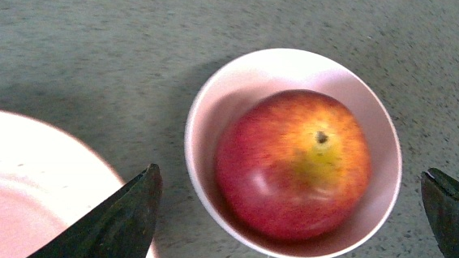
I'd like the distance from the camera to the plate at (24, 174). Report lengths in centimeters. 17.2
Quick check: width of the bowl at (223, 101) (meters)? 0.115
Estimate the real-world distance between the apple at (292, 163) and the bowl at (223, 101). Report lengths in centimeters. 6.5
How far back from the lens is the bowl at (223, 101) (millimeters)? 187
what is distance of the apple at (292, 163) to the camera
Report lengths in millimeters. 139
